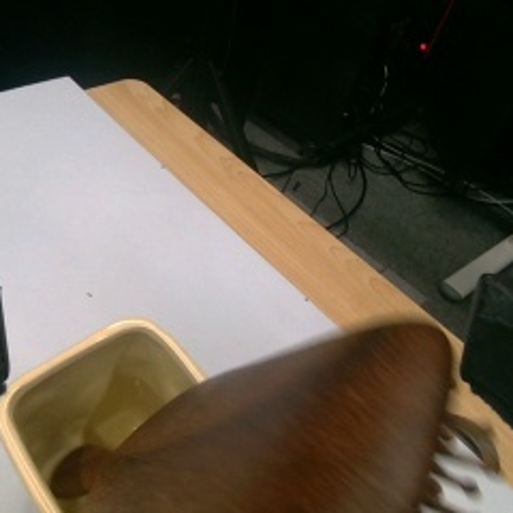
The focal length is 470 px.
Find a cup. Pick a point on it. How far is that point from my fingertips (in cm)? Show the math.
Where the fingertips would meet: at (228, 283), depth ≈ 11.2 cm
Cup: at (33, 402), depth ≈ 20.4 cm
Forward = object depth - fingertip depth = 20.4 - 11.2 = 9.2 cm
Right of the fingertips ≈ -7.9 cm
Down from the fingertips ≈ 5.8 cm
Total distance = √(forward² + right² + down²) = √(9.2² + (-7.9)² + 5.8²) = 13.4 cm
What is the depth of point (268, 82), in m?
1.588
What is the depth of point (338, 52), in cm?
141.0
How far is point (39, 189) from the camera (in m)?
0.433
